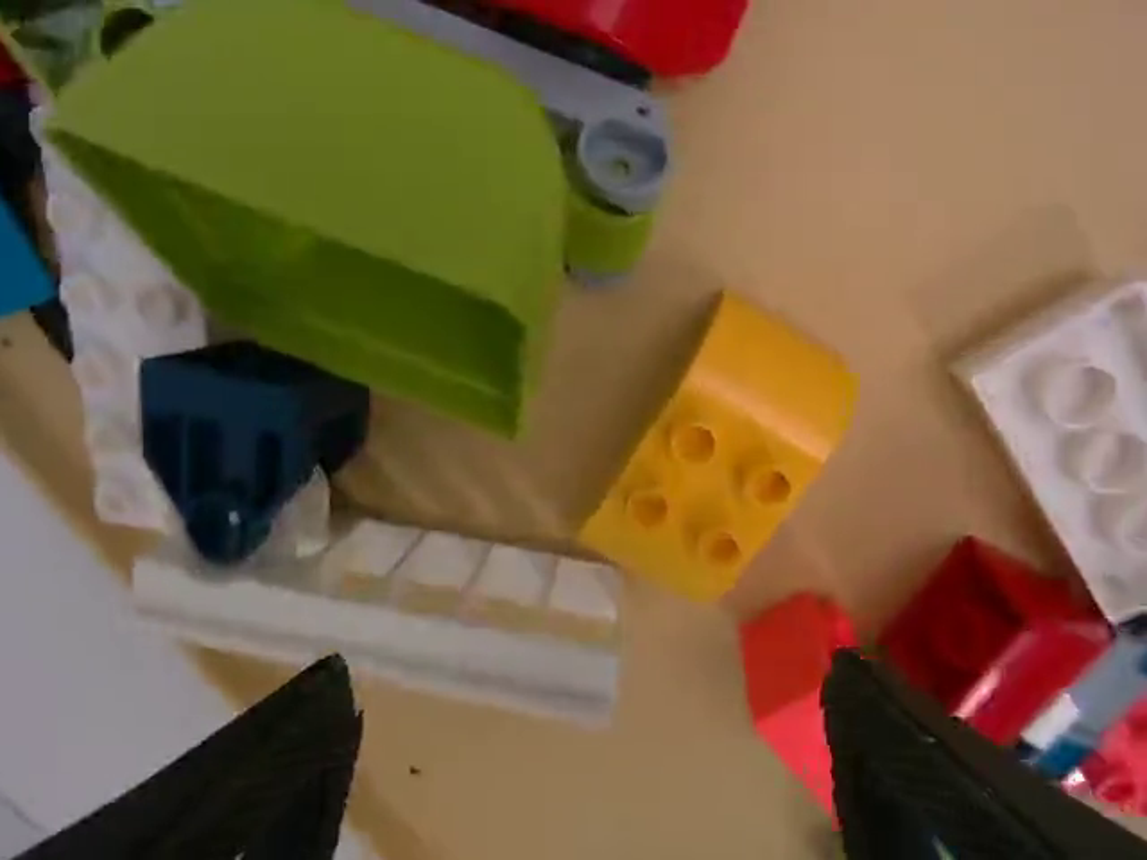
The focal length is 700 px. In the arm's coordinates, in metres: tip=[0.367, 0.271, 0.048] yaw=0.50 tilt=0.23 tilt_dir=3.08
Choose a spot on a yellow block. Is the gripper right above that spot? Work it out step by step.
Yellow block: at (724, 448)
Spot straight below the gripper: (638, 530)
Offset right in the image ≈ 0.016 m
Offset up in the image ≈ 0.019 m
Image right, in the arm's axes = (cos(yaw), sin(yaw)) = (cos(0.50), sin(0.50)) = (0.878, 0.479)
Image up, in the arm's axes = (-sin(yaw), cos(yaw)) = (-0.479, 0.878)
Move = offset right · image right + offset up · image up = 0.016 · (0.878, 0.479) + 0.019 · (-0.479, 0.878) = (0.005, 0.024) m
Goal = tip + move = (0.367, 0.271) + (0.005, 0.024) = (0.372, 0.295) m
Distance to move = √(0.005² + 0.024²) = 0.025 m
Lined up (within 0.02 m)? 0.025 ≥ 0.02, so no
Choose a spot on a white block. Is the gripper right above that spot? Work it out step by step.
White block: at (388, 619)
Spot straight below the gripper: (638, 530)
Offset right in the image ≈ -0.045 m
Offset up in the image ≈ -0.012 m
Image right, in the arm's axes = (cos(yaw), sin(yaw)) = (cos(0.50), sin(0.50)) = (0.878, 0.479)
Image up, in the arm's axes = (-sin(yaw), cos(yaw)) = (-0.479, 0.878)
Move = offset right · image right + offset up · image up = -0.045 · (0.878, 0.479) + (-0.012) · (-0.479, 0.878) = (-0.034, -0.032) m
Goal = tip + move = (0.367, 0.271) + (-0.034, -0.032) = (0.333, 0.239) m
Distance to move = √((-0.034)² + (-0.032)²) = 0.047 m
Lined up (within 0.02 m)? 0.047 ≥ 0.02, so no
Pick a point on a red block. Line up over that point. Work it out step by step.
Red block: at (789, 674)
Spot straight below the gripper: (638, 530)
Offset right in the image ≈ 0.032 m
Offset up in the image ≈ -0.031 m
Image right, in the arm's axes = (cos(yaw), sin(yaw)) = (cos(0.50), sin(0.50)) = (0.878, 0.479)
Image up, in the arm's axes = (-sin(yaw), cos(yaw)) = (-0.479, 0.878)
Move = offset right · image right + offset up · image up = 0.032 · (0.878, 0.479) + (-0.031) · (-0.479, 0.878) = (0.043, -0.012) m
Goal = tip + move = (0.367, 0.271) + (0.043, -0.012) = (0.410, 0.259) m
Distance to move = √(0.043² + (-0.012)²) = 0.045 m
Lined up already (within 0.02 m)? 0.045 ≥ 0.02, so no
